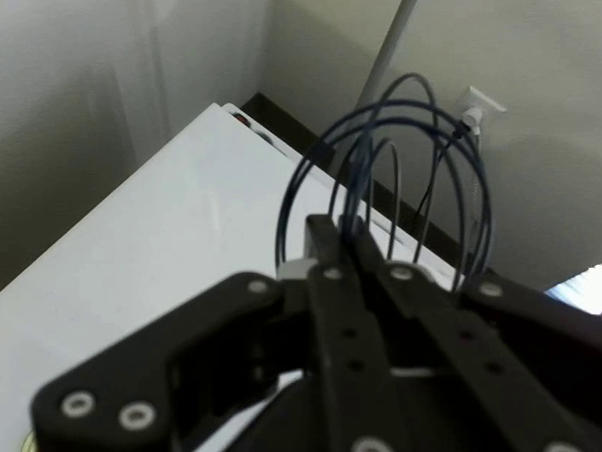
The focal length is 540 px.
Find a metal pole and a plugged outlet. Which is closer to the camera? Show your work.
Metal pole: pixel (391, 42), depth ≈ 52.2 cm
Plugged outlet: pixel (479, 109), depth ≈ 90.3 cm
Compare the depths: 52.2 < 90.3
Answer: metal pole
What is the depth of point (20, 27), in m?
0.623
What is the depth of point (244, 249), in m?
0.571
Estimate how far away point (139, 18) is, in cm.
78.5
